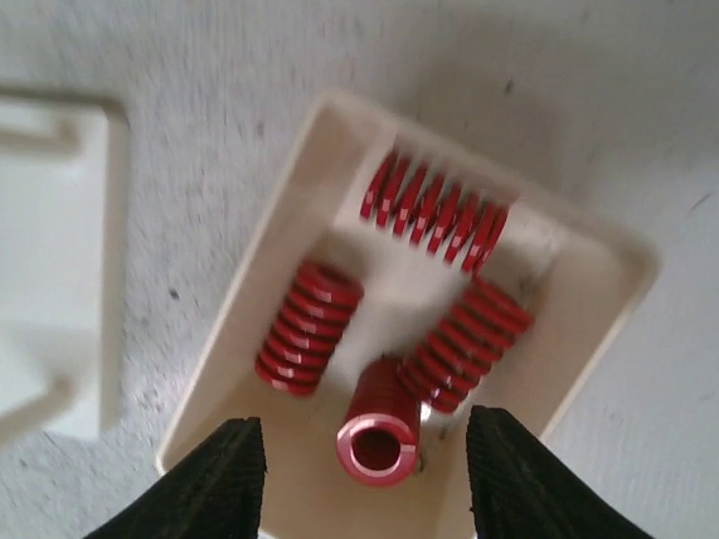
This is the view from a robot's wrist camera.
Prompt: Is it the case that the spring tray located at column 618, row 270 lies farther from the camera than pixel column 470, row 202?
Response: no

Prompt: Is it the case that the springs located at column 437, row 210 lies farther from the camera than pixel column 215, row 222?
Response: no

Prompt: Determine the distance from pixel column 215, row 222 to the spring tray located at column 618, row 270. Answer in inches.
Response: 6.6 in

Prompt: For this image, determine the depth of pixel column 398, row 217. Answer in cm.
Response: 18.7 cm

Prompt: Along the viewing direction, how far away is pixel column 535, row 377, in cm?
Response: 17.1 cm

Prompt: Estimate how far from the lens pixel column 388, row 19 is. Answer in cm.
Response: 20.2 cm

